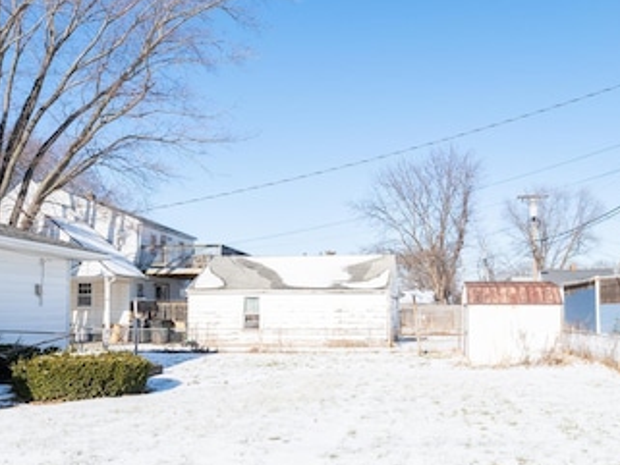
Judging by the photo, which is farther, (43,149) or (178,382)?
(43,149)

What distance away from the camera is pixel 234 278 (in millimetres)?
26649

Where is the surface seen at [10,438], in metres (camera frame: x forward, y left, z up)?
(7.69, 3.71, -2.61)

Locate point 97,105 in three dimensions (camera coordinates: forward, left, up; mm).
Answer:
(23901, 7775, 4600)

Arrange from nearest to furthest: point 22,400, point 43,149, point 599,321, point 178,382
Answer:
1. point 22,400
2. point 178,382
3. point 43,149
4. point 599,321

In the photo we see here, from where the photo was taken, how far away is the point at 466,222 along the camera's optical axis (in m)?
47.0

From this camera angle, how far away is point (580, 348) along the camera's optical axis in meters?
17.3

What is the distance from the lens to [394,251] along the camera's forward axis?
48463 mm

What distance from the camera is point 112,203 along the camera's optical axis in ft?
108

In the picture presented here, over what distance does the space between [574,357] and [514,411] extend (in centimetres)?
969

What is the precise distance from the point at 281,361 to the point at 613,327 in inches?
736

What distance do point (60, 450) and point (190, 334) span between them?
62.6ft

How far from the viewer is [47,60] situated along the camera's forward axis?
23080 millimetres

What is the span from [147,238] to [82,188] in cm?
408

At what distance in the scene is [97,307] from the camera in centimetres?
2885

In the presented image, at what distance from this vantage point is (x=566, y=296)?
35.1 meters

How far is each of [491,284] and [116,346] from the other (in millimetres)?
15495

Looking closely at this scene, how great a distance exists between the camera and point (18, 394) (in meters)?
11.4

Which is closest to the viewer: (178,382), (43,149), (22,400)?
(22,400)

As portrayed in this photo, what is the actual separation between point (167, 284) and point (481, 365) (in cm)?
2102

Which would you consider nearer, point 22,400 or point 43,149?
point 22,400

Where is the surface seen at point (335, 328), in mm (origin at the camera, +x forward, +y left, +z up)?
(25301, -1126, -4181)
